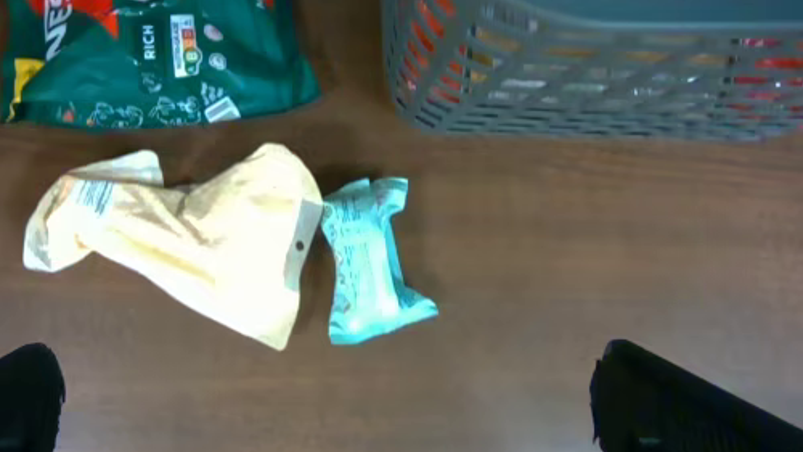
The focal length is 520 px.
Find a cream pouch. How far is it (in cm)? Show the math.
Location: (212, 237)
Endpoints: (61, 177), (306, 256)
Apparent size = sqrt((306 - 61)^2 + (256 - 177)^2) = 257 px
Physical size ≈ 18.4 cm
Distance = focal length * physical size / apparent size = 520 * 18.4 / 257 = 37.2 cm
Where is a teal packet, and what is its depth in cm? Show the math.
Location: (378, 306)
Endpoints: (351, 183), (386, 334)
Apparent size = sqrt((386 - 351)^2 + (334 - 183)^2) = 155 px
Physical size ≈ 11.5 cm
Distance = focal length * physical size / apparent size = 520 * 11.5 / 155 = 38.6 cm
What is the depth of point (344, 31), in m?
0.461
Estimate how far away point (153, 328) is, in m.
0.395
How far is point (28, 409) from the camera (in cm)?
8.4
